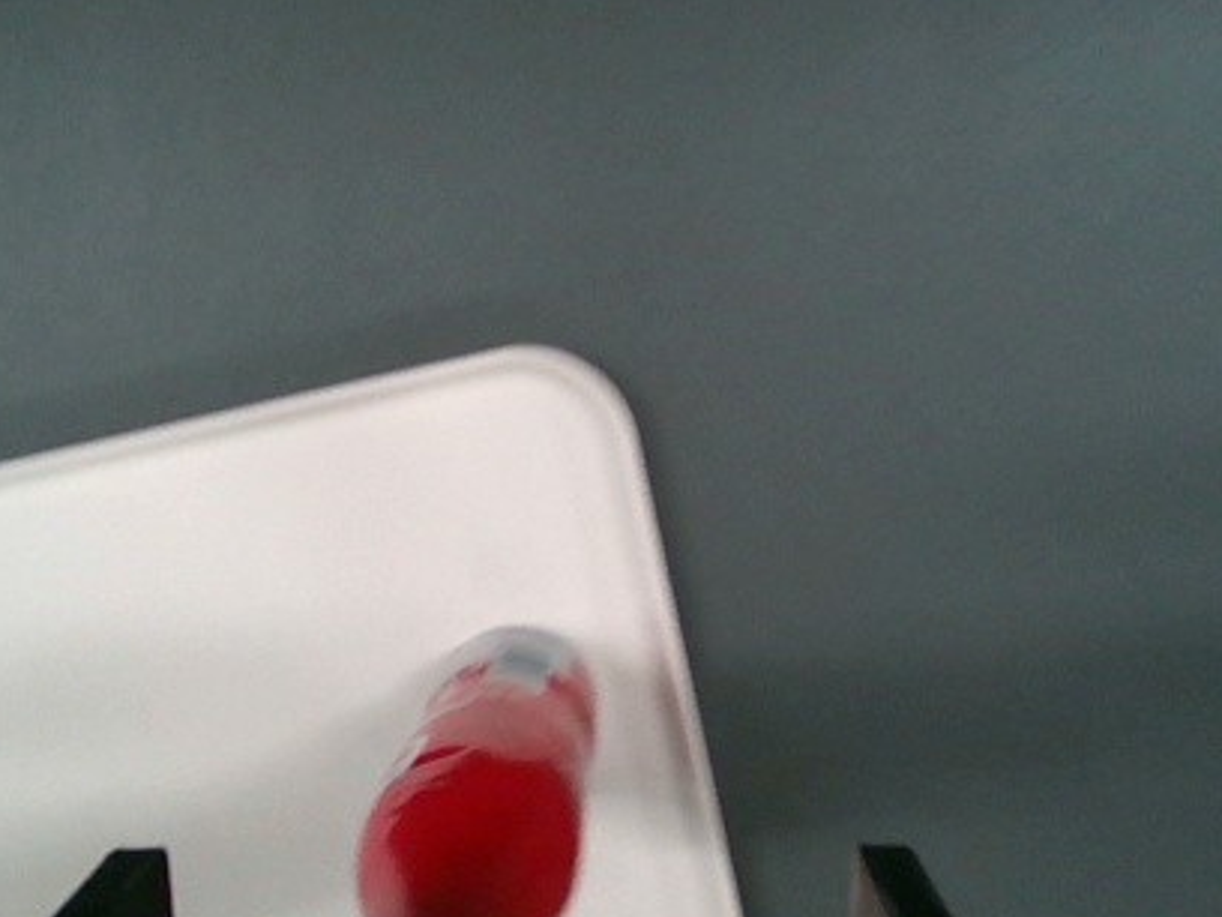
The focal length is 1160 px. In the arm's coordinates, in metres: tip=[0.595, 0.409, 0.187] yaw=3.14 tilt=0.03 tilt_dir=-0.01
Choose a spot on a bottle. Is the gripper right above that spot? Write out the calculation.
Bottle: pixel (465, 891)
Where the gripper would land: (555, 604)
Gap right in the picture ≈ -0.010 m
Gap up in the picture ≈ -0.021 m
Picture right, in the arm's axes = (cos(yaw), sin(yaw)) = (cos(3.14), sin(3.14)) = (-1.000, 0.002)
Picture up, in the arm's axes = (-sin(yaw), cos(yaw)) = (-0.002, -1.000)
Move = gap right * picture right + gap up * picture up = -0.010 * (-1.000, 0.002) + (-0.021) * (-0.002, -1.000) = (0.010, 0.021) m
Goal = tip + move = (0.595, 0.409) + (0.010, 0.021) = (0.605, 0.430) m
Distance to move = sqrt(0.010^2 + 0.021^2) = 0.023 m
Lined up (within 0.02 m)? 0.023 >= 0.02, so no
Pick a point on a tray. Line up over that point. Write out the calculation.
Tray: pixel (22, 681)
Where the gripper would land: (555, 604)
Gap right in the picture ≈ -0.143 m
Gap up in the picture ≈ -0.019 m
Picture right, in the arm's axes = (cos(yaw), sin(yaw)) = (cos(3.14), sin(3.14)) = (-1.000, 0.002)
Picture up, in the arm's axes = (-sin(yaw), cos(yaw)) = (-0.002, -1.000)
Move = gap right * picture right + gap up * picture up = -0.143 * (-1.000, 0.002) + (-0.019) * (-0.002, -1.000) = (0.143, 0.019) m
Goal = tip + move = (0.595, 0.409) + (0.143, 0.019) = (0.738, 0.428) m
Distance to move = sqrt(0.143^2 + 0.019^2) = 0.144 m
Lined up already (within 0.02 m)? 0.144 >= 0.02, so no
